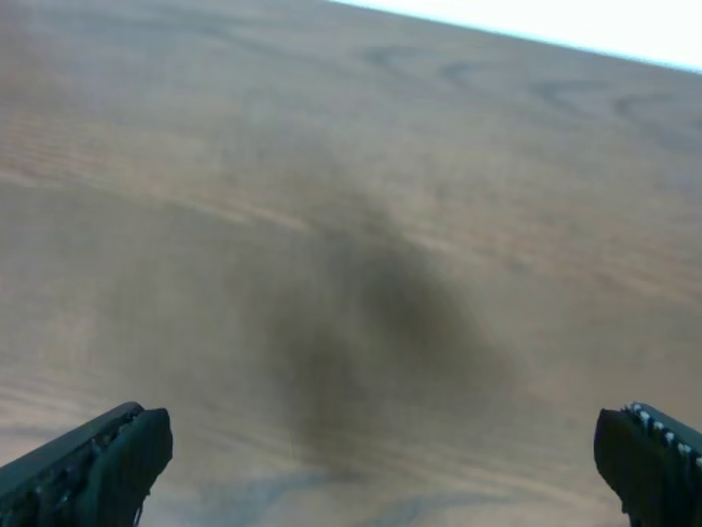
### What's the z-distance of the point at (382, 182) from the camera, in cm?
44.8

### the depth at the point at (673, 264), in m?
0.418

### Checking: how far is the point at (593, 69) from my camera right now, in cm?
55.5

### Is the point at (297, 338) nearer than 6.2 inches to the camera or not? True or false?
false

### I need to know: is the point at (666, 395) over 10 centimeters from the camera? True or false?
true

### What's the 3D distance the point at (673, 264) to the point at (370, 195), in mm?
289

